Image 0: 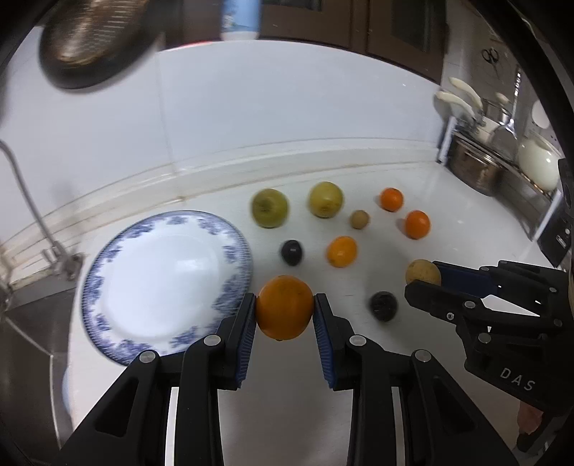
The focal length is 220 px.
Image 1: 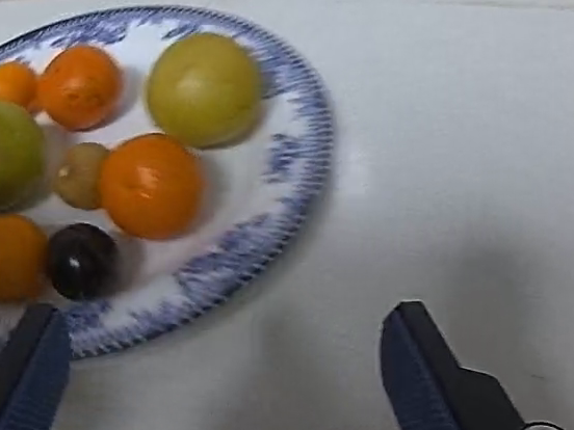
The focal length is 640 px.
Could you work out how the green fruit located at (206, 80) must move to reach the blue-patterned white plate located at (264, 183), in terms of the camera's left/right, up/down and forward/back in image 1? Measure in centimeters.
right 2.3 cm, down 4.0 cm, back 0.3 cm
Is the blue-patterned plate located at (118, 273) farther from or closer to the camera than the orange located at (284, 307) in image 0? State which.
farther
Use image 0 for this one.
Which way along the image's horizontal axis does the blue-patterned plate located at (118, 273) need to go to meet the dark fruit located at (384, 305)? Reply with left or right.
right
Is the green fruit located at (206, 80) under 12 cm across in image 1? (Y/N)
Y
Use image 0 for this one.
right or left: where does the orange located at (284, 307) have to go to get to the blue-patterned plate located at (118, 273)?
left
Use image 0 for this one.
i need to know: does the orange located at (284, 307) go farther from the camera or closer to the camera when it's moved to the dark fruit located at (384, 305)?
farther
